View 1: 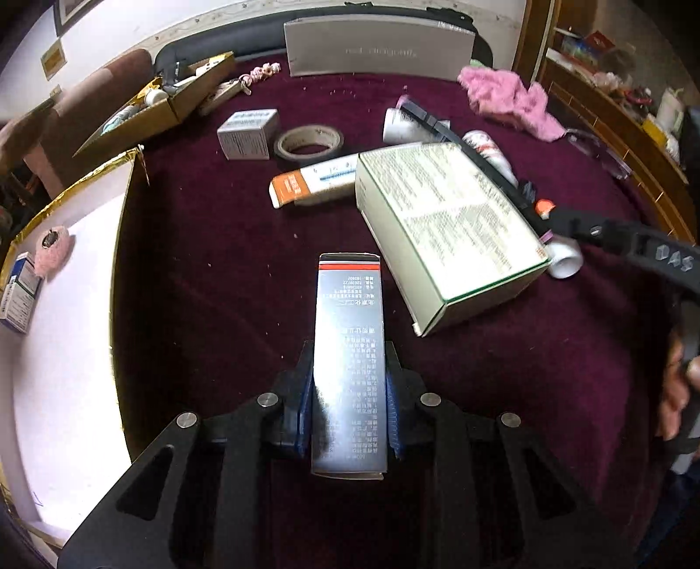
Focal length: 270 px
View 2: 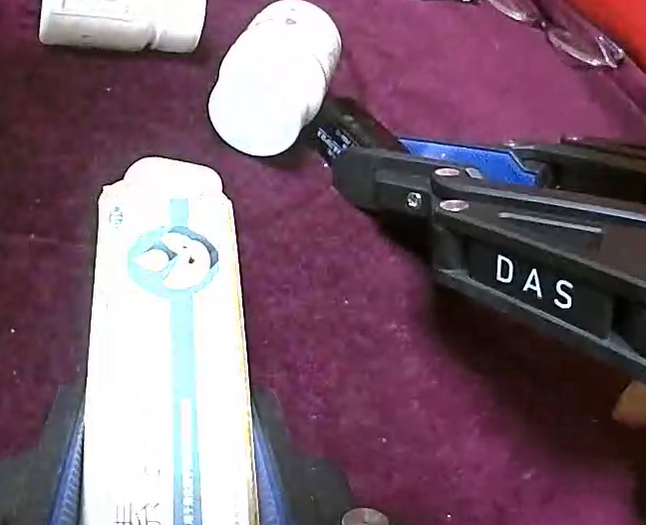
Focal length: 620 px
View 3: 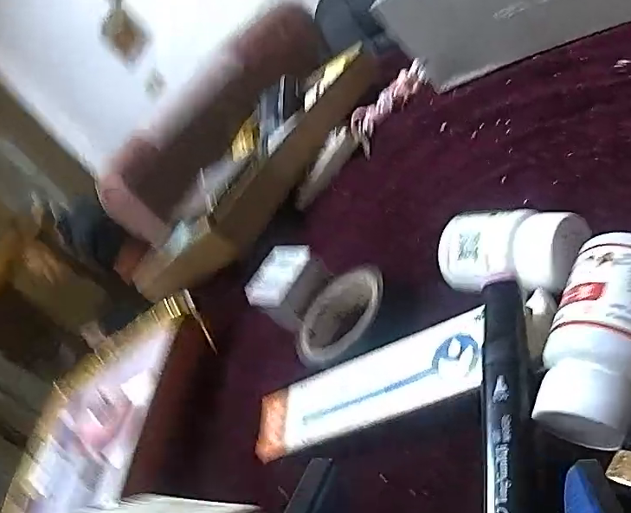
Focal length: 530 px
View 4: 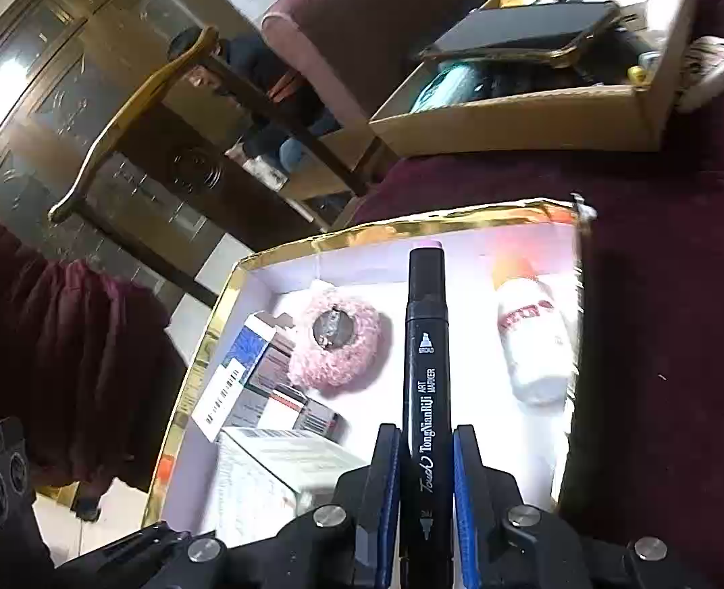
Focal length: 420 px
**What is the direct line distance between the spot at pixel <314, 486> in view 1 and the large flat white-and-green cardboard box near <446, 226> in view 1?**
Roughly 5.3 in

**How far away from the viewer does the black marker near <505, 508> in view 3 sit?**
Roughly 4.7 in

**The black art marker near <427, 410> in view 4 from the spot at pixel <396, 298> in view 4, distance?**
Roughly 4.8 in

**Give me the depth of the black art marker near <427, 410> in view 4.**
Roughly 4.6 in

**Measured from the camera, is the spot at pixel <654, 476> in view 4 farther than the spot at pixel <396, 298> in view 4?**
No

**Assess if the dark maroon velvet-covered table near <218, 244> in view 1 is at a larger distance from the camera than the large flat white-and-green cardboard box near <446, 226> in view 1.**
Yes

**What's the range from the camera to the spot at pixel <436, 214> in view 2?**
Roughly 5.6 in

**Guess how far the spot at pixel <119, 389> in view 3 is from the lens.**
Roughly 17.2 in

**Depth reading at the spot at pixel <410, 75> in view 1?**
Roughly 12.8 in

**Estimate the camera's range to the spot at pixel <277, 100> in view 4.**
Roughly 51.4 in

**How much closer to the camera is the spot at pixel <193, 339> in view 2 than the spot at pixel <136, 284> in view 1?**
1.3 in

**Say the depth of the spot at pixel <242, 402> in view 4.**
Roughly 8.8 in

